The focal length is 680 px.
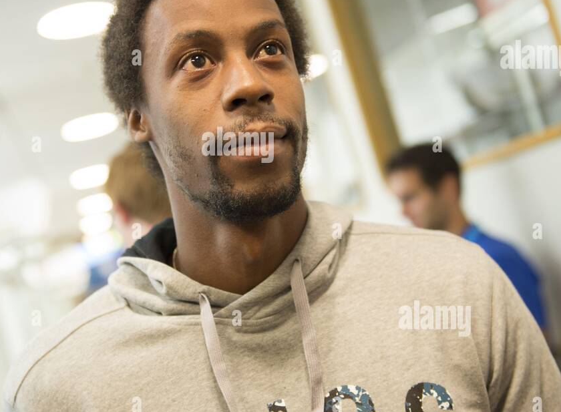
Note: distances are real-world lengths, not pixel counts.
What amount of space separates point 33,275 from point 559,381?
606 cm

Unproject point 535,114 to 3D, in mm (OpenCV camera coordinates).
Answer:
(703, -254, 1910)

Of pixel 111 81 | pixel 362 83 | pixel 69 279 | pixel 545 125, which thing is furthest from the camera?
pixel 69 279

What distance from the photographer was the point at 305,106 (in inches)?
32.4

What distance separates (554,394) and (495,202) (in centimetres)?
148

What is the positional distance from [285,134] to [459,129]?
68.0 inches

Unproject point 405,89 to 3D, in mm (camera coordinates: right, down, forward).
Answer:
(468, -439, 2567)

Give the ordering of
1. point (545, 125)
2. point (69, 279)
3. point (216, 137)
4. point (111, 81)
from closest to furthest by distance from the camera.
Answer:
point (216, 137)
point (111, 81)
point (545, 125)
point (69, 279)

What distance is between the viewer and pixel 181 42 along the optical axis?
30.3 inches

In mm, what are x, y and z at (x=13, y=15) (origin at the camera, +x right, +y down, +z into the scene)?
(-1093, -783, 2682)

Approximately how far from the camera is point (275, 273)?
0.82 metres

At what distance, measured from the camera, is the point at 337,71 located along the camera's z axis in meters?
2.73

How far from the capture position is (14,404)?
0.79m

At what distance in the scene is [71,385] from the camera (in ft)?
2.50

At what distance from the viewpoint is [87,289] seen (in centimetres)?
162

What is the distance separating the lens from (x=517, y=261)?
1.85 metres

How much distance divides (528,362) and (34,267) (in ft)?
19.6

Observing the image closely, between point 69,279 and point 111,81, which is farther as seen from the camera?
point 69,279

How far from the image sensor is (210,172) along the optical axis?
740 mm

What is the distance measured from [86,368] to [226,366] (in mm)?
162

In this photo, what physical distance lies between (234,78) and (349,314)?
0.31 meters

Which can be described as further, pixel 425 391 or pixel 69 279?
pixel 69 279

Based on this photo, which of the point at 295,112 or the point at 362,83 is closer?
the point at 295,112
